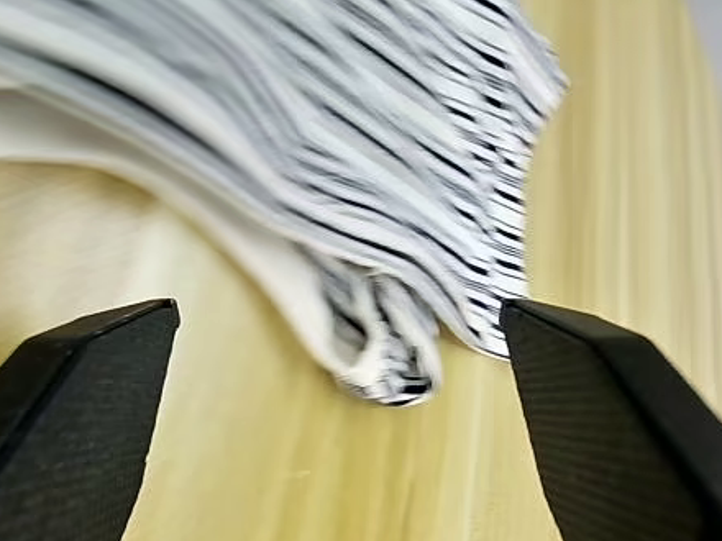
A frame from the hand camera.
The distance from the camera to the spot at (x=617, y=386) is 6cm.
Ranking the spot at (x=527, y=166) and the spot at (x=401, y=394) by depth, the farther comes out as the spot at (x=527, y=166).
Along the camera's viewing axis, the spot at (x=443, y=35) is 25cm out.
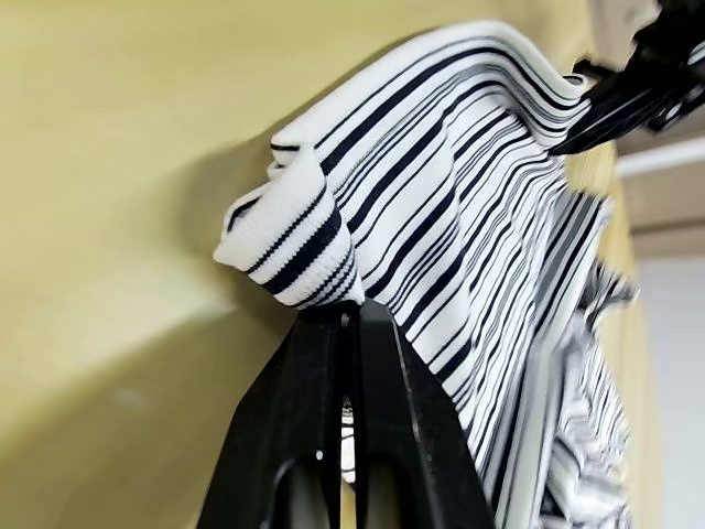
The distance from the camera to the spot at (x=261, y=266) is 8cm.
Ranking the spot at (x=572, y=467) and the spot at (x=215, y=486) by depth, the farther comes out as the spot at (x=572, y=467).
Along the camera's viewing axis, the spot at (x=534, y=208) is 22cm out.
